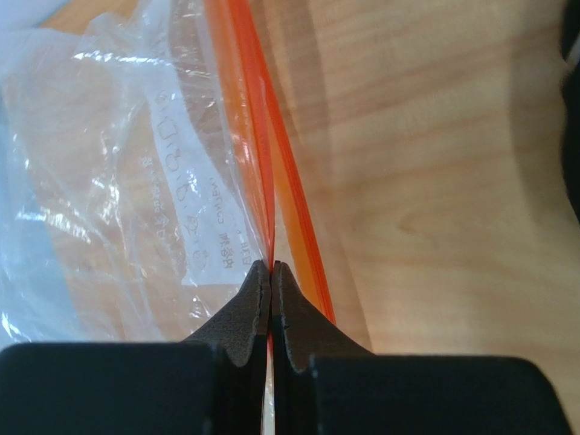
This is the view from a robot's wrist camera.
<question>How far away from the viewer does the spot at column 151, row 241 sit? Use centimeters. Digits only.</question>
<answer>21.8</answer>
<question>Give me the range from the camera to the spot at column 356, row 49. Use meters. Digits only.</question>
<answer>0.144</answer>
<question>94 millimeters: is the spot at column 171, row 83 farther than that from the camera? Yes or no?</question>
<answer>Yes</answer>
